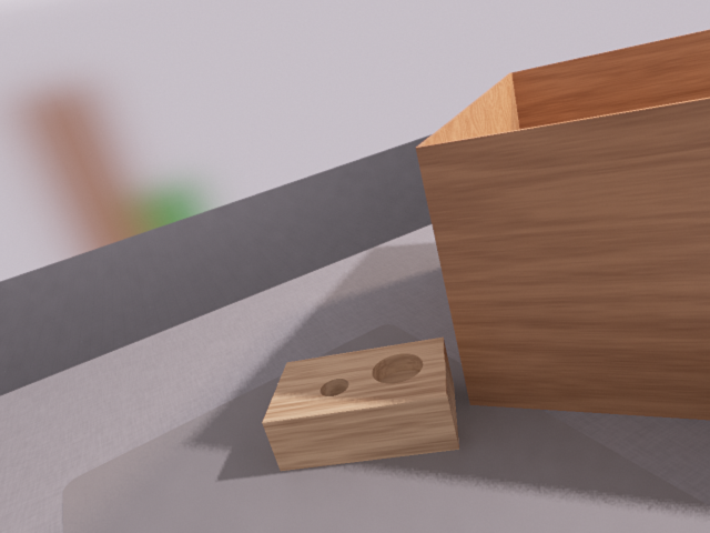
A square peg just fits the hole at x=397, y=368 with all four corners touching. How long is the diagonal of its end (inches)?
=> 1.3
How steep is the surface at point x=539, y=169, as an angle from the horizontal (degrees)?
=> 90
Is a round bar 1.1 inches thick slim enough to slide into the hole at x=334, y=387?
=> No
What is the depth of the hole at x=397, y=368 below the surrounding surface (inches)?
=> 0.5
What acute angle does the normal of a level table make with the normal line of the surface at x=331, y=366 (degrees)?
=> 0
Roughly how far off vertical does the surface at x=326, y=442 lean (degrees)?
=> 0
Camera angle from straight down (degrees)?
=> 69
